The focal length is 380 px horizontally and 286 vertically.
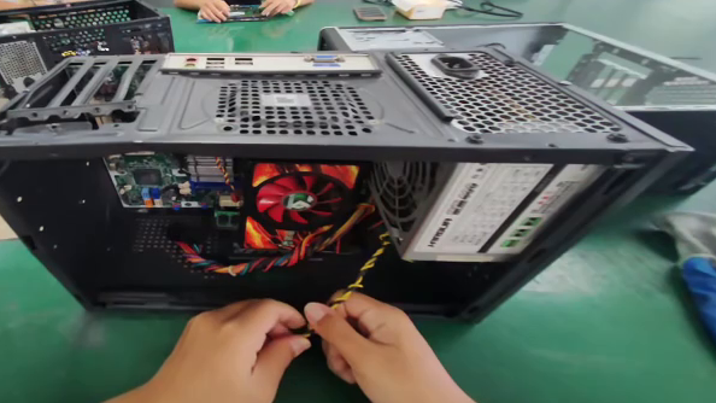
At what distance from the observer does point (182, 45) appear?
865mm

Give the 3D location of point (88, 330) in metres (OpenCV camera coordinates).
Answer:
(-0.234, 0.158, 0.319)

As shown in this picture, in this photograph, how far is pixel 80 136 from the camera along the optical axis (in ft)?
0.514

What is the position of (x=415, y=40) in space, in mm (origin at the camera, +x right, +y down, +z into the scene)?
(97, -340, 627)

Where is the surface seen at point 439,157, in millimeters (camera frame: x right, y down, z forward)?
(37, -29, 205)

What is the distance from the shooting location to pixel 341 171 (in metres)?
0.336

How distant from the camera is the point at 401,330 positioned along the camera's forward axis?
33.4 centimetres

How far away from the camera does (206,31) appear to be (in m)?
0.988

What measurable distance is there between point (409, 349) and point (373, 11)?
1.238 meters

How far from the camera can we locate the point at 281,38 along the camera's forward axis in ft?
3.614

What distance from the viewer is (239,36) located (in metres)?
1.032

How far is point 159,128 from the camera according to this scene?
171 mm

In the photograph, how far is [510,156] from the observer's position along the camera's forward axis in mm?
213

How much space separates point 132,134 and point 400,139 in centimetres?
13.5
